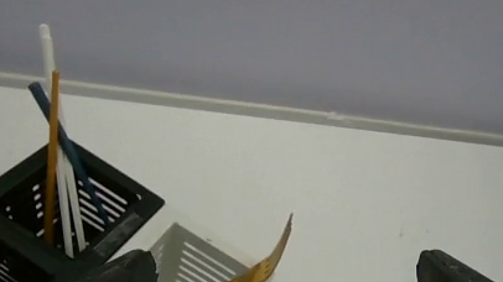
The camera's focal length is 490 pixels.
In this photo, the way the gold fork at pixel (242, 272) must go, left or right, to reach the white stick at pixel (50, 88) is left.
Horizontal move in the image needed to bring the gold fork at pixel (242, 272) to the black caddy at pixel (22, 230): left.
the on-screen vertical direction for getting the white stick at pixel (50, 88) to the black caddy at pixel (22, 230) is down
